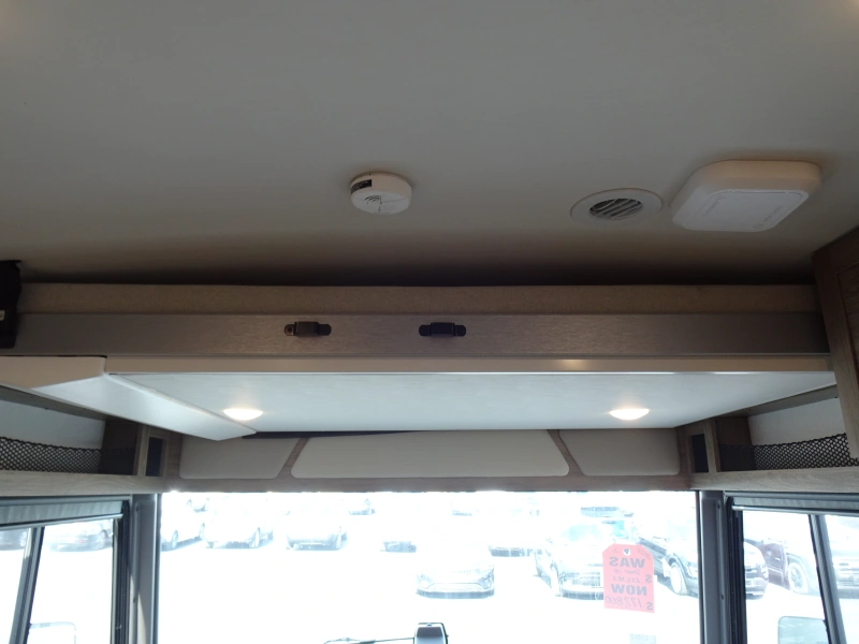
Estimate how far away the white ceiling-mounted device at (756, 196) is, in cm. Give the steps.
Edges: (676, 196), (810, 196)
Real size ≈ 23.2 cm
Size in the image = 810 - 676 = 134 px
Focal length ≈ 600 px
Distance from the camera = focal length · real size / size in the image = 600 · 23.2 / 134 = 103.9 cm
